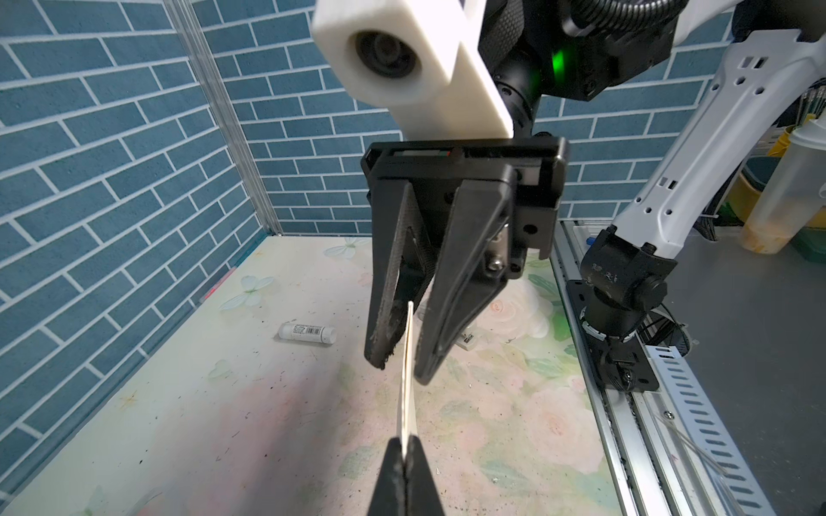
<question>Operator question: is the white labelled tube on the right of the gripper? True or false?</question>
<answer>False</answer>
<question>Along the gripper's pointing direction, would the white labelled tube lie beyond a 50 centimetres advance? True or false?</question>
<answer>False</answer>
